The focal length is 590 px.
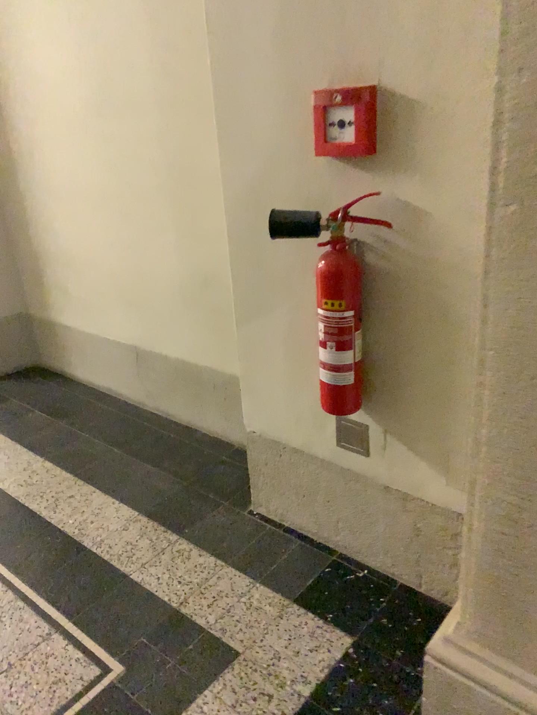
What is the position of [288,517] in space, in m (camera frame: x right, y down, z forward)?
(0.07, 0.53, 1.87)

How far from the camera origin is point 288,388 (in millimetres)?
1676

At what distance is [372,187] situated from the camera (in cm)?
128

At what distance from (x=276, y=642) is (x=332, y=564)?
0.31m

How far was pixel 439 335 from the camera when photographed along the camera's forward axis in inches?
51.4

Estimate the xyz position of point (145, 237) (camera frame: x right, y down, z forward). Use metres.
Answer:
(-0.47, -0.43, 2.28)

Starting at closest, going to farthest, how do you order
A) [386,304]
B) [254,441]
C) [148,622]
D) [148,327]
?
[386,304] → [148,622] → [254,441] → [148,327]

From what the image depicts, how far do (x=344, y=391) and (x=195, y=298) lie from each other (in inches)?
36.5

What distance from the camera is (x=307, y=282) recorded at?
1.49 metres

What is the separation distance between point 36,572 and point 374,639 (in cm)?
100

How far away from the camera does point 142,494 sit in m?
2.09

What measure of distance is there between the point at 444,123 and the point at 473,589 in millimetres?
869

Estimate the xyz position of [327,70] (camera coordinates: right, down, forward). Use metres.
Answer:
(0.13, -0.59, 1.25)

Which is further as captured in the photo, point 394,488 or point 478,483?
point 394,488

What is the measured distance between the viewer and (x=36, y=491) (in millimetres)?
2146

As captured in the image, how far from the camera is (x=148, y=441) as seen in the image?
7.93 ft

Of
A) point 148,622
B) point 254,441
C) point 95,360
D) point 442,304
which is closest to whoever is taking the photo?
point 442,304

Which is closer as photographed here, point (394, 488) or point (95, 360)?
point (394, 488)

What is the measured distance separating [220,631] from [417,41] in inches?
56.0

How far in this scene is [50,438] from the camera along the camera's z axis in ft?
8.16

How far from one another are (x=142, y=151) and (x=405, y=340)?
1.27 metres

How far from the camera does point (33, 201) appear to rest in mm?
2729

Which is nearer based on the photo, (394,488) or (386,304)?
(386,304)
